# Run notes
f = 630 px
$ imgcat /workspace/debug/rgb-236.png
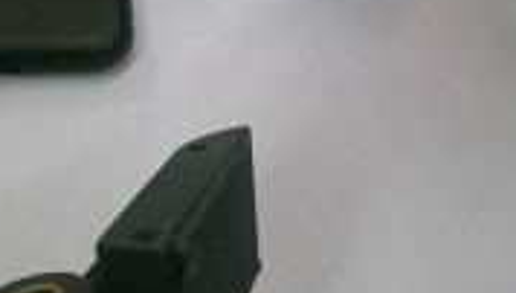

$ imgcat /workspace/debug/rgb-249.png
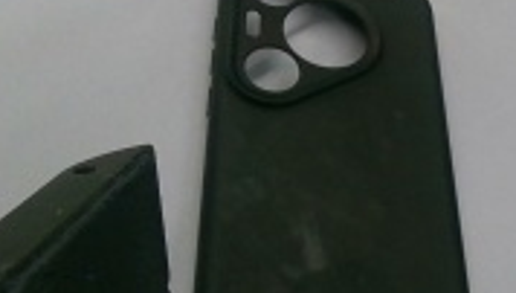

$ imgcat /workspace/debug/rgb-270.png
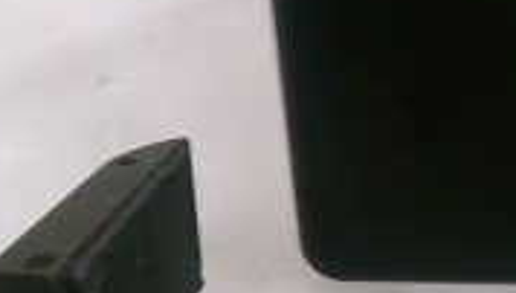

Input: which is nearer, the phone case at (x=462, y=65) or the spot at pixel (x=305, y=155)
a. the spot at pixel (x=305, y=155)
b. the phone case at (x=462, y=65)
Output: b
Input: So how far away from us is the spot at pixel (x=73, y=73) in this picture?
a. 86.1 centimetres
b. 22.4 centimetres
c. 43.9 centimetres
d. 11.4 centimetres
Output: b
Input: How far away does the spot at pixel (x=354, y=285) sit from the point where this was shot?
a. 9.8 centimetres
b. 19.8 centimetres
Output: b
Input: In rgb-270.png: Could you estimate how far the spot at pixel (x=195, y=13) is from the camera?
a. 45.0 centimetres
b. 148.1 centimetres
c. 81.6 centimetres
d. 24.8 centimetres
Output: d
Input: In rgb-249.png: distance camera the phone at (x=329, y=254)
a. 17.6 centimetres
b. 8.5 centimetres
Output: a
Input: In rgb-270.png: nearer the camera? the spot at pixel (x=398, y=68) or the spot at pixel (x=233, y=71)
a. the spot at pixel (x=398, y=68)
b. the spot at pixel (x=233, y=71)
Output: a
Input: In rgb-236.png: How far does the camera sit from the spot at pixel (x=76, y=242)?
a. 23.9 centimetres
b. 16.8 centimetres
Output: b
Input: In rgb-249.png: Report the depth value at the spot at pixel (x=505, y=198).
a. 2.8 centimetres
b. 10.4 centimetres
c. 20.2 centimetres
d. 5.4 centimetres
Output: c
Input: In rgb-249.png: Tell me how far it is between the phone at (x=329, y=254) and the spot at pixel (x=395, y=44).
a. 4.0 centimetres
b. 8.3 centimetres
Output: b
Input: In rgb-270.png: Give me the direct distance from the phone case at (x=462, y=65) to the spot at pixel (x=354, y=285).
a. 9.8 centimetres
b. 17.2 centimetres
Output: a
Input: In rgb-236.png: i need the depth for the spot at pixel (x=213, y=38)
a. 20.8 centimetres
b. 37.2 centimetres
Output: a
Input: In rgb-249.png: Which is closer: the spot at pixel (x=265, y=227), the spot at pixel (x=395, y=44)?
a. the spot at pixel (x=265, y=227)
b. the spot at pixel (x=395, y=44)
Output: a
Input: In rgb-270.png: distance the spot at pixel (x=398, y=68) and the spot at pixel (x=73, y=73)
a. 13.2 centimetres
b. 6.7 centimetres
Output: a
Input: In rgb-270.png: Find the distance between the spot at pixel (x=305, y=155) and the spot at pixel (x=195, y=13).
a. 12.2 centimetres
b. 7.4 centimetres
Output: a
